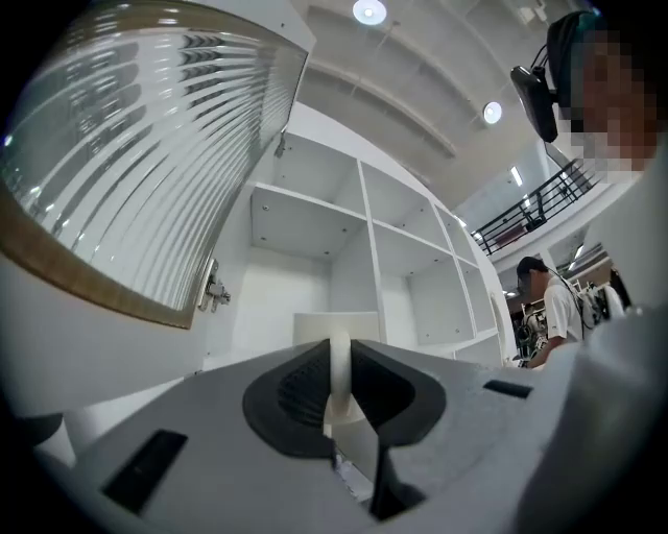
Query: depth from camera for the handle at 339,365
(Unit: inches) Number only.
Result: 4.2
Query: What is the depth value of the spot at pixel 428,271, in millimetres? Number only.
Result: 610
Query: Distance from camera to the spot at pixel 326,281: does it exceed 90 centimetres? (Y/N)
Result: N
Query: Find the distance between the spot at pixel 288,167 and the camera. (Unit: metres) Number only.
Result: 0.536
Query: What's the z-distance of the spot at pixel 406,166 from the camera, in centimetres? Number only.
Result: 405.5
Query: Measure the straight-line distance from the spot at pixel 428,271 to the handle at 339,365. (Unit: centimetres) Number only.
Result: 63.8
